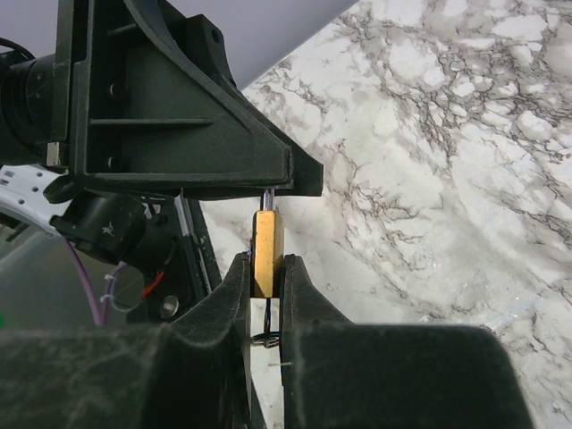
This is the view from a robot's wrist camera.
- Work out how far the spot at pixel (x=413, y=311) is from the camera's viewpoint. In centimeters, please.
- 30.7 centimetres
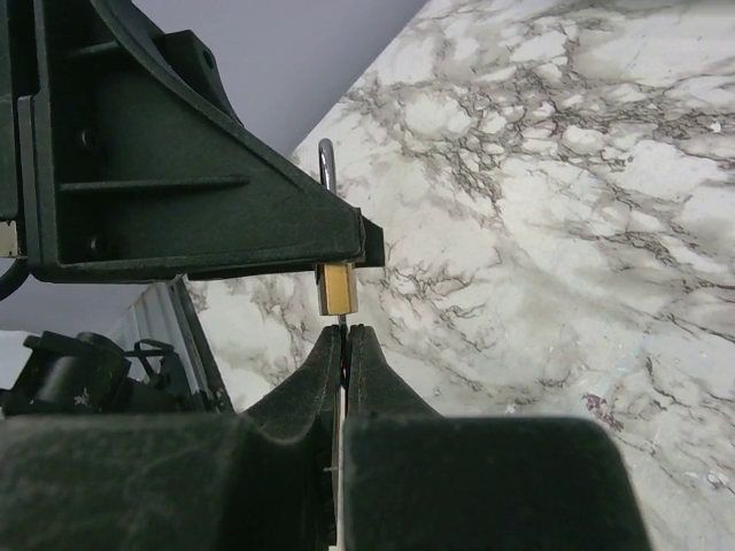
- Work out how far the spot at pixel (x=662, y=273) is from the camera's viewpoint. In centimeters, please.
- 25.8 centimetres
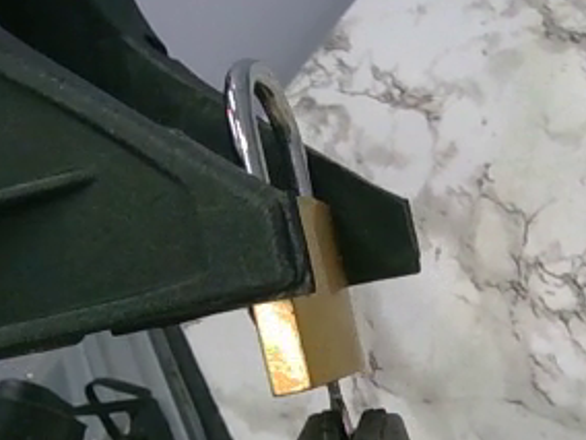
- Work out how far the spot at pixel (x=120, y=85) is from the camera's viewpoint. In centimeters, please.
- 18.4 centimetres
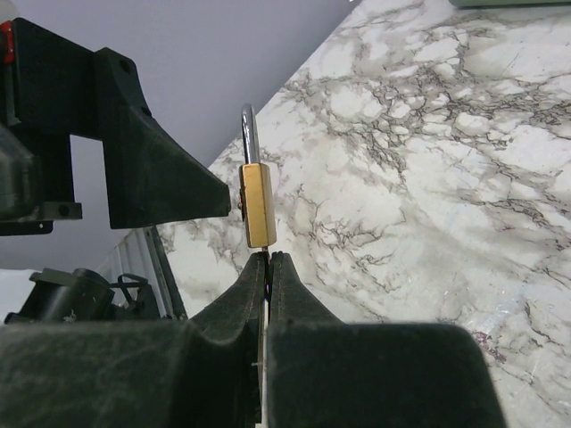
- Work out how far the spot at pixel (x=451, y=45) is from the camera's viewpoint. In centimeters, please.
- 41.6 centimetres
